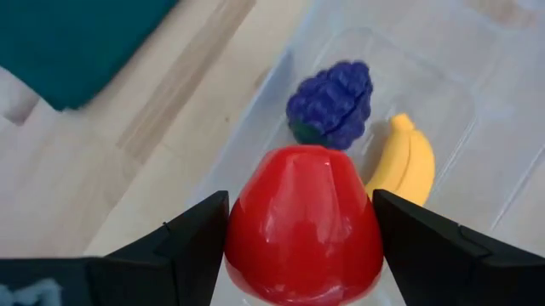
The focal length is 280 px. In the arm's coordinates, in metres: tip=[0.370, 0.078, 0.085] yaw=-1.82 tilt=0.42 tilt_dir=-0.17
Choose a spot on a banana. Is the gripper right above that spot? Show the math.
Banana: pixel (404, 175)
Going straight down, the gripper lands at: (300, 201)
Gap right in the picture ≈ 0.065 m
Gap up in the picture ≈ 0.009 m
Picture right, in the arm's axes = (cos(yaw), sin(yaw)) = (cos(-1.82), sin(-1.82)) = (-0.247, -0.969)
Picture up, in the arm's axes = (-sin(yaw), cos(yaw)) = (0.969, -0.247)
Move = gap right × picture right + gap up × picture up = 0.065 × (-0.247, -0.969) + 0.009 × (0.969, -0.247) = (-0.007, -0.065) m
Goal = tip + move = (0.370, 0.078) + (-0.007, -0.065) = (0.363, 0.013) m
Distance to move = √((-0.007)² + (-0.065)²) = 0.065 m
Lined up (within 0.02 m)? 0.065 ≥ 0.02, so no
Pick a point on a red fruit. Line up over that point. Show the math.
Red fruit: pixel (303, 247)
Going straight down, the gripper lands at: (300, 201)
Gap right in the picture ≈ -0.002 m
Gap up in the picture ≈ -0.008 m
Picture right, in the arm's axes = (cos(yaw), sin(yaw)) = (cos(-1.82), sin(-1.82)) = (-0.247, -0.969)
Picture up, in the arm's axes = (-sin(yaw), cos(yaw)) = (0.969, -0.247)
Move = gap right × picture right + gap up × picture up = -0.002 × (-0.247, -0.969) + (-0.008) × (0.969, -0.247) = (-0.007, 0.004) m
Goal = tip + move = (0.370, 0.078) + (-0.007, 0.004) = (0.363, 0.082) m
Distance to move = √((-0.007)² + 0.004²) = 0.008 m
Lined up before moving (within 0.02 m)? 0.008 < 0.02, so yes
